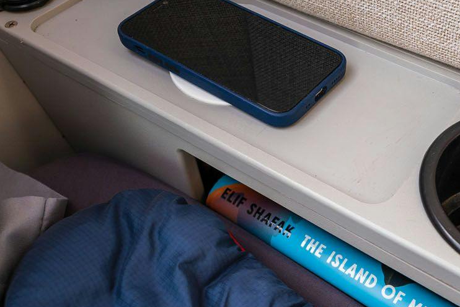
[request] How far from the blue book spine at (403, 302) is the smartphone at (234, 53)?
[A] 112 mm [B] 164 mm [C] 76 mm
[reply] B
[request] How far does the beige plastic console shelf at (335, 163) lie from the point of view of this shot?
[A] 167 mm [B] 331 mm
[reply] B
